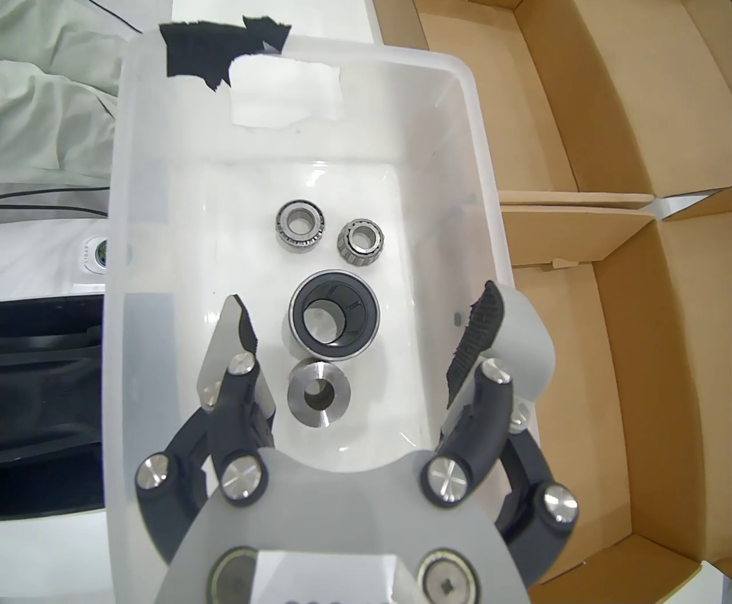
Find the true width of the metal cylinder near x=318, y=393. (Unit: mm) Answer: 37 mm.
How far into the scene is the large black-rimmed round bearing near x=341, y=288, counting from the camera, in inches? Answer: 6.6 in.
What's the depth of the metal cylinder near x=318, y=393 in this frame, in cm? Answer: 16.7 cm.
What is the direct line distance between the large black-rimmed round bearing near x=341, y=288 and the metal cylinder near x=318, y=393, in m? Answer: 0.065 m.
